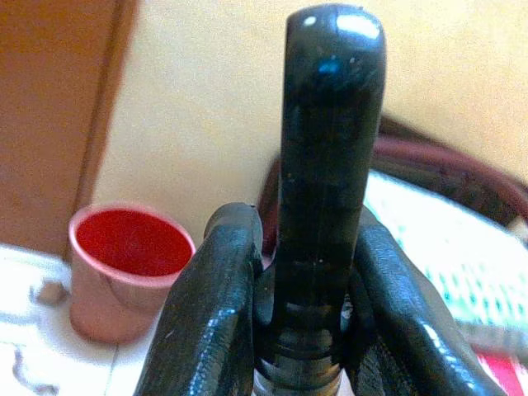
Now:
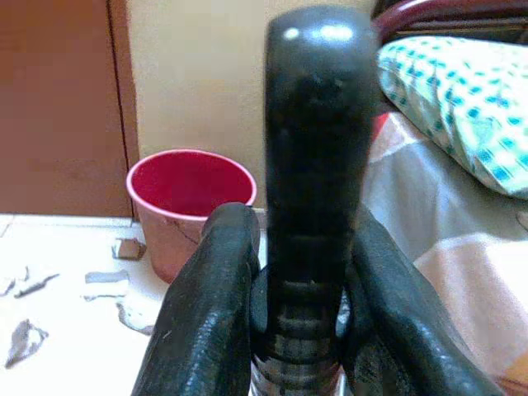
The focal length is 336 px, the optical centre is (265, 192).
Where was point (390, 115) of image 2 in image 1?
hidden
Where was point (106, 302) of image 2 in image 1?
[4, 349]
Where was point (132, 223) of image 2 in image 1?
[62, 266]
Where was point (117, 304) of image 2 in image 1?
[17, 353]
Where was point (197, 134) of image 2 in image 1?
[154, 194]
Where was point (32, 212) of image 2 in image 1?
out of view
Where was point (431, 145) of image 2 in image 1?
hidden
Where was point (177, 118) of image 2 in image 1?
[139, 175]
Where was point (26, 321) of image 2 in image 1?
out of view
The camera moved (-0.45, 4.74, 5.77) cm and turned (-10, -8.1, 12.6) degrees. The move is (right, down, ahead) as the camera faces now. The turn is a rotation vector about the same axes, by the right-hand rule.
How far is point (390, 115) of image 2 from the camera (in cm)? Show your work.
Same point in image 1: hidden, so can't triangulate
Estimated depth ≈ 60.3 cm
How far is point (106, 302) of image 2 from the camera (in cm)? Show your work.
Same point in image 1: (4, 349)
Lens distortion: small
Corrected for the turn = (4, 349) rotated by (10, 8.1, -12.6) degrees = (115, 313)
Disparity in y = 313 - 302 = 11 px
Pixels from centre = 313 - 192 = 121 px
Depth = (focal length * move down - pixels from centre * move ahead) / disparity = (336 * 4.74 - 121 * 5.77) / 11 = (1592.64 - 698.17) / 11 = 894.47 / 11 = 81.3 cm
